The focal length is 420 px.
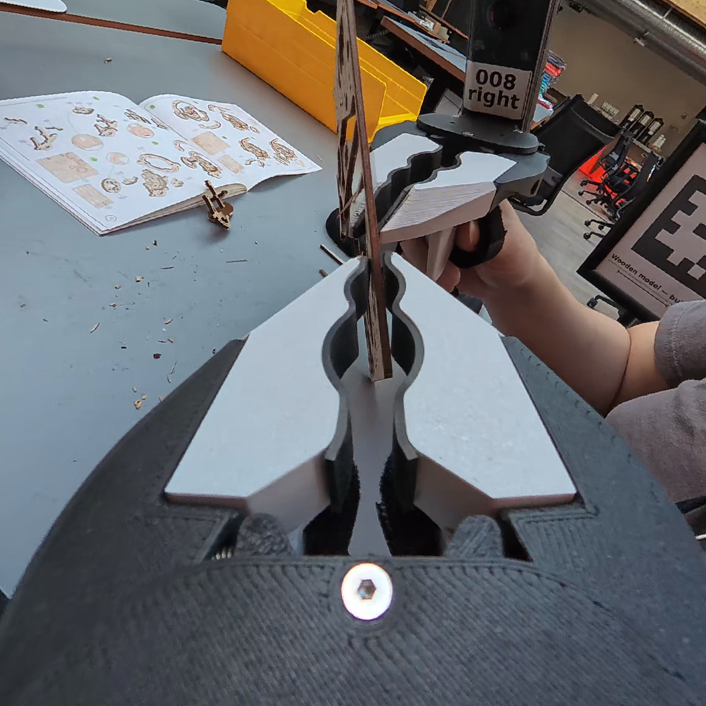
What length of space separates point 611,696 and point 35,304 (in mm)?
275

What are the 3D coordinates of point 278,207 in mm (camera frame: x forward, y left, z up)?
(402, 71, 146)

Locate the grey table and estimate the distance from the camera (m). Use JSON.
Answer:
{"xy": [11, 337], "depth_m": 0.217}

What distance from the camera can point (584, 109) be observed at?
1.916 metres

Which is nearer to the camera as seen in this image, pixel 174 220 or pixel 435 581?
pixel 435 581

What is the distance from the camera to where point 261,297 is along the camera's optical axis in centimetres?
31.5

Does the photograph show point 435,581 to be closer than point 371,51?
Yes

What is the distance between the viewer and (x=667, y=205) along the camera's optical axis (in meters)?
0.657

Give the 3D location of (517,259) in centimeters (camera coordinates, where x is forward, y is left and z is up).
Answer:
(26.5, -10.9, 6.4)

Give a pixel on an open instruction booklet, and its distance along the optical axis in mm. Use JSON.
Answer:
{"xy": [137, 152], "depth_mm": 334}

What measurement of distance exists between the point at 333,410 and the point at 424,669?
1.60 inches

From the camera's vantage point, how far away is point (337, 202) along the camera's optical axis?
0.468 metres

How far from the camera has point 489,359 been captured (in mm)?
89

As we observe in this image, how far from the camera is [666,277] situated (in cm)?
69.2

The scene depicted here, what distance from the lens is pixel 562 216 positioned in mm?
4434

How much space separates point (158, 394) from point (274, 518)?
18.6 cm

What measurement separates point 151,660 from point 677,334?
1.304 ft

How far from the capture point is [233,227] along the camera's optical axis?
35.3 centimetres

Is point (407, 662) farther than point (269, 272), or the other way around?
point (269, 272)

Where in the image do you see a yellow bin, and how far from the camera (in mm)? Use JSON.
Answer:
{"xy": [306, 58], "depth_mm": 561}
